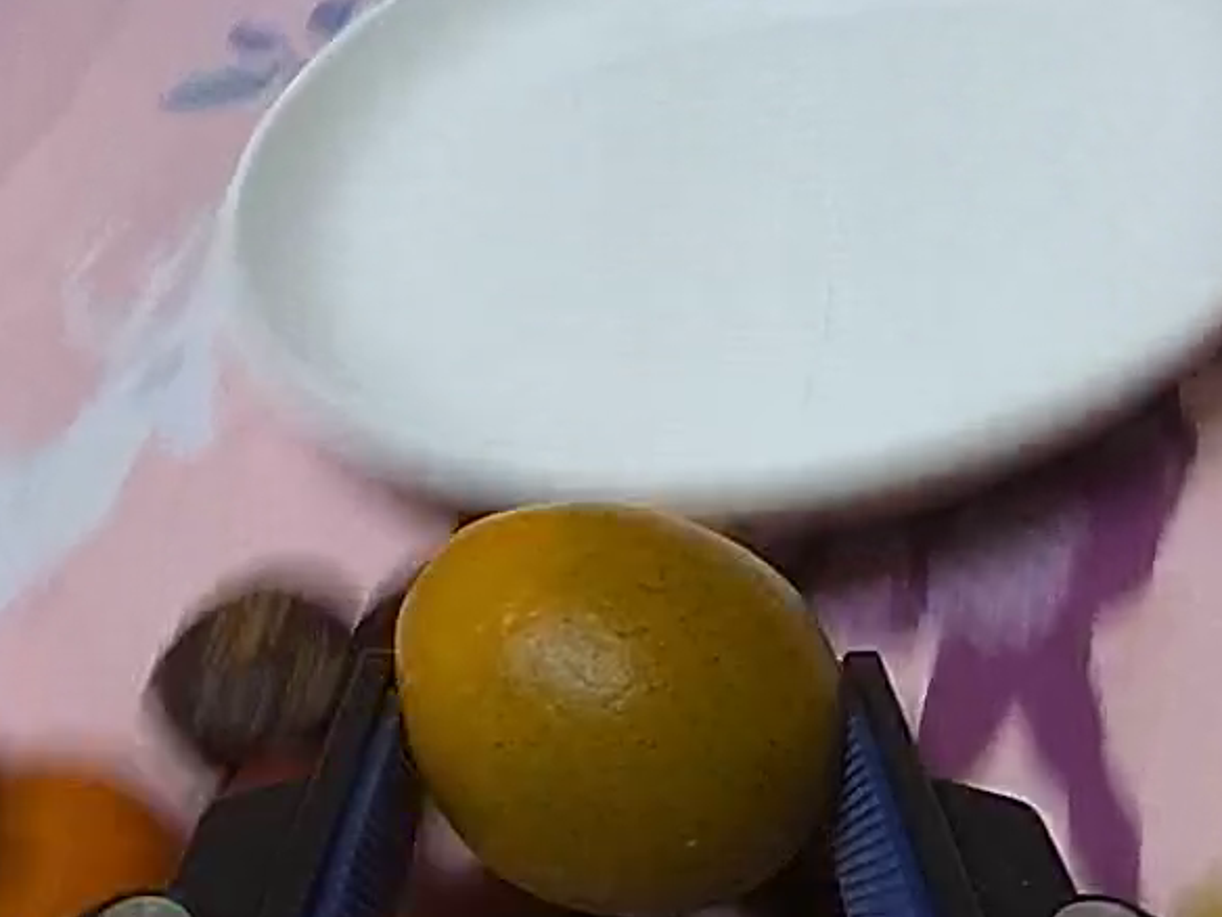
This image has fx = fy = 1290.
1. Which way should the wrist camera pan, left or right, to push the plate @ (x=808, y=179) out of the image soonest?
left
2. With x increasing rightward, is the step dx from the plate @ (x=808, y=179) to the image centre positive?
no
